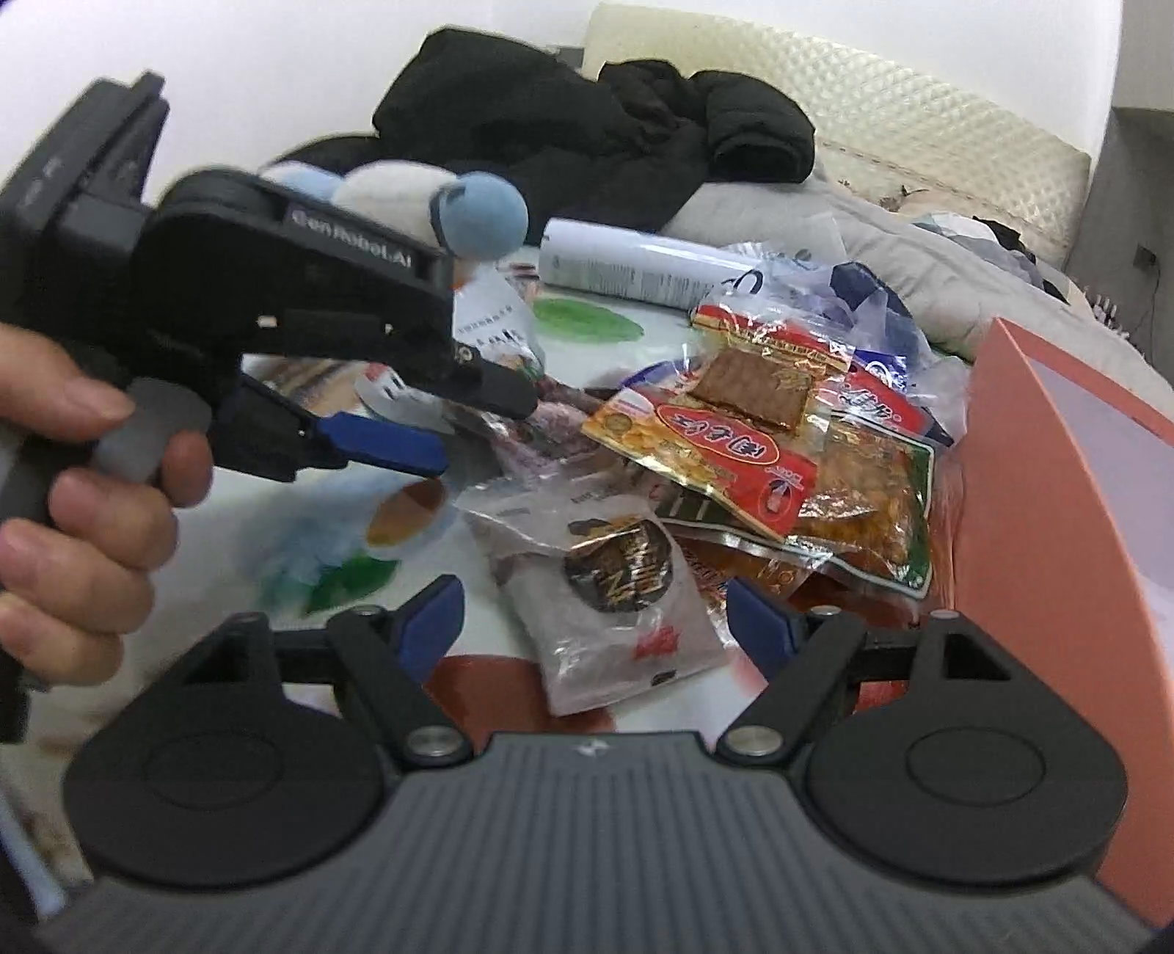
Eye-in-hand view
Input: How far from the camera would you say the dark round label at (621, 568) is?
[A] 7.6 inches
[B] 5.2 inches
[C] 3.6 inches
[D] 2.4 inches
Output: A
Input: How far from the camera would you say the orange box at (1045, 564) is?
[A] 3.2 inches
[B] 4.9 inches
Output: B
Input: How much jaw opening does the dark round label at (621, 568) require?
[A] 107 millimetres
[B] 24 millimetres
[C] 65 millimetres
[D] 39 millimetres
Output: D
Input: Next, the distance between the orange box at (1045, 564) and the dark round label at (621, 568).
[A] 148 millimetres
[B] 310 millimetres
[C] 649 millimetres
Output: A
